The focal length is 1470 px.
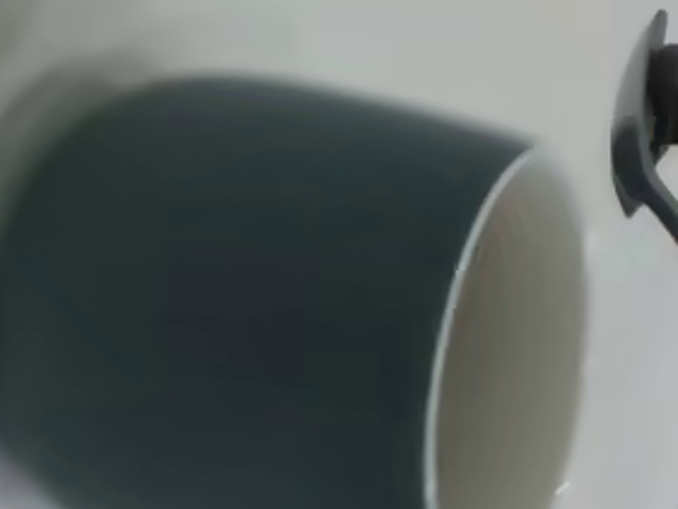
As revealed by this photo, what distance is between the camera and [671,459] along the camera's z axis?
0.75m

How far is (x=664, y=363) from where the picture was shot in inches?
28.36

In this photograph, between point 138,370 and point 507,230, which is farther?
point 507,230

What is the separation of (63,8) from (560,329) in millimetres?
118

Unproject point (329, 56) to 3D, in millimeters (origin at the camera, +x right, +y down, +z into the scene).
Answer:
(-2, -51, 377)

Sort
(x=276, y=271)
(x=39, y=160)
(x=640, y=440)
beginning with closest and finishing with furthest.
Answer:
(x=276, y=271) → (x=39, y=160) → (x=640, y=440)

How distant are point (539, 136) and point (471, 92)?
2.60 inches

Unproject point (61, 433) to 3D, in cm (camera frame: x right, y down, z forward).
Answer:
(-4.9, 3.2, 26.3)

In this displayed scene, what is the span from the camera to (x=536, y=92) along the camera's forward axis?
20.33 inches

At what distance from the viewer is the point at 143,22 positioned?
305 millimetres

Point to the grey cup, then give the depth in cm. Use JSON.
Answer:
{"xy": [254, 326], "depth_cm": 24.2}

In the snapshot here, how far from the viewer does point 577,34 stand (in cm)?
54.9

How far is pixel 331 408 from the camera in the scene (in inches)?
9.40

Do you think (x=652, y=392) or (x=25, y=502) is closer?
(x=25, y=502)

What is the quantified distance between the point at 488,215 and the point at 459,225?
3.2cm

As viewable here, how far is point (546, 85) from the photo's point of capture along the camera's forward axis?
20.61 inches

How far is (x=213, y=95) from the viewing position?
27.2cm

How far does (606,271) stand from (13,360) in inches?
15.36
